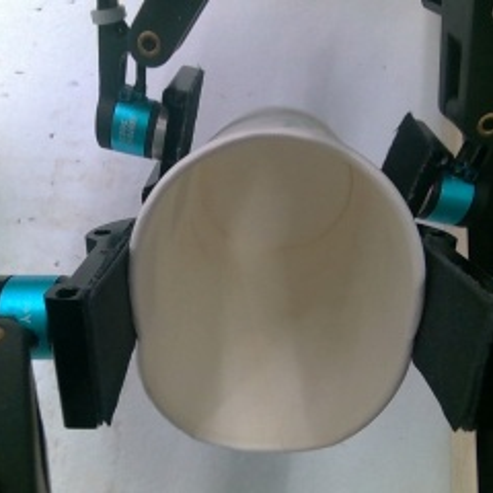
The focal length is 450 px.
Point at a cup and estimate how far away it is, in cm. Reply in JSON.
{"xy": [278, 268], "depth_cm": 13.7}
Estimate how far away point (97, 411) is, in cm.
7.8
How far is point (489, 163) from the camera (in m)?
0.108
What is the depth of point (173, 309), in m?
0.103
